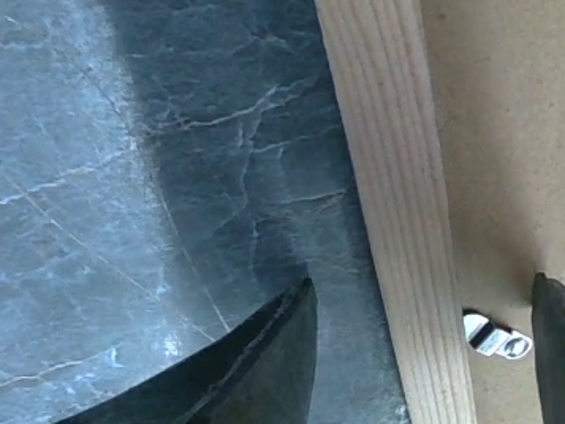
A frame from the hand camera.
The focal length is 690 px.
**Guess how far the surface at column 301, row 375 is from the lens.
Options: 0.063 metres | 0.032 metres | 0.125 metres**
0.125 metres

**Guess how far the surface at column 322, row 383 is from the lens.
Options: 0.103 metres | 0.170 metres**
0.170 metres

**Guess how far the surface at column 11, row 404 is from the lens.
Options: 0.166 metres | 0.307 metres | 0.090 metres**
0.166 metres

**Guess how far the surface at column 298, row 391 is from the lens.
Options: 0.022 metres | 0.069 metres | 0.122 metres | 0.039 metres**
0.122 metres

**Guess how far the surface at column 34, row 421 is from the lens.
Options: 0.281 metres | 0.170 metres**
0.170 metres

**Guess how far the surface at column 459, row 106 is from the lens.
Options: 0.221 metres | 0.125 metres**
0.125 metres

